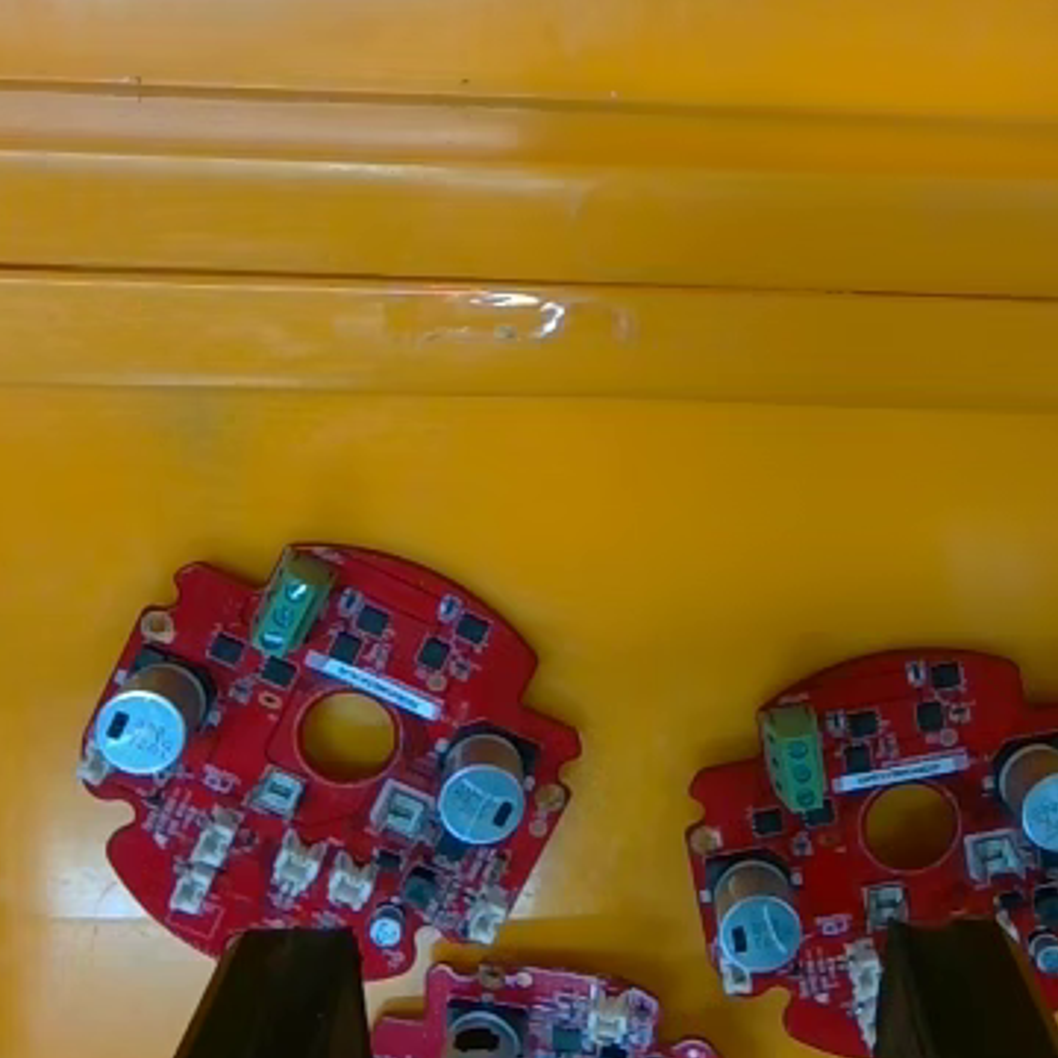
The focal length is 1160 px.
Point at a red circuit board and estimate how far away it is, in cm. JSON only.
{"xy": [430, 656], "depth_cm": 22.6}
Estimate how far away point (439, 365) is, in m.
0.149
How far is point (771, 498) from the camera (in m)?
0.224
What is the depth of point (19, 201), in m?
0.142
